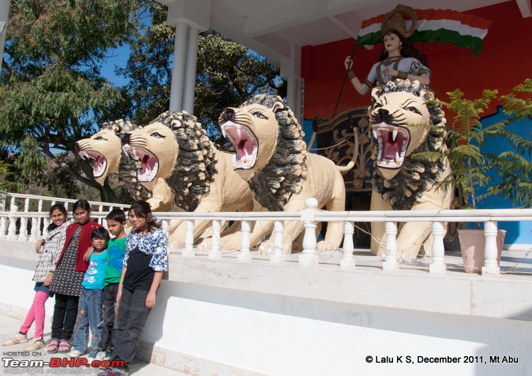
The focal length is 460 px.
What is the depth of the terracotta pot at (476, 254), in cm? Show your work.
Endpoints: (458, 232), (505, 232)
Real size ≈ 27.3 cm
Size in pixels = 505 - 458 = 47 px
Depth = focal length * real size / size in pixels = 460 * 27.3 / 47 = 267.2 cm
